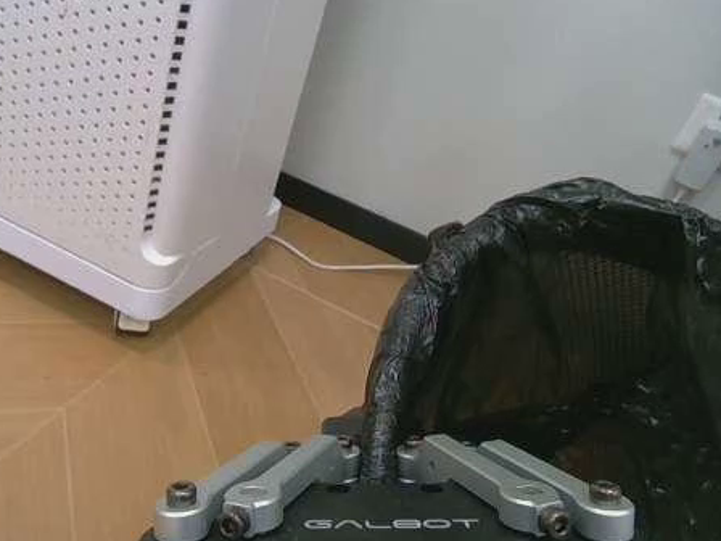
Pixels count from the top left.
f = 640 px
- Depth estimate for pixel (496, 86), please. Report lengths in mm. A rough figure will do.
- 990 mm.
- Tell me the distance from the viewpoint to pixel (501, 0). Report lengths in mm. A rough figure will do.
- 944 mm.
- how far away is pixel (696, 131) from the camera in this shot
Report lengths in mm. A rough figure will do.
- 913 mm.
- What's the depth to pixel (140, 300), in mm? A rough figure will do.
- 695 mm.
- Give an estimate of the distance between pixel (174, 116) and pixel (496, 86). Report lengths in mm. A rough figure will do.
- 567 mm.
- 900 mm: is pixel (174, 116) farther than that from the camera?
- No.
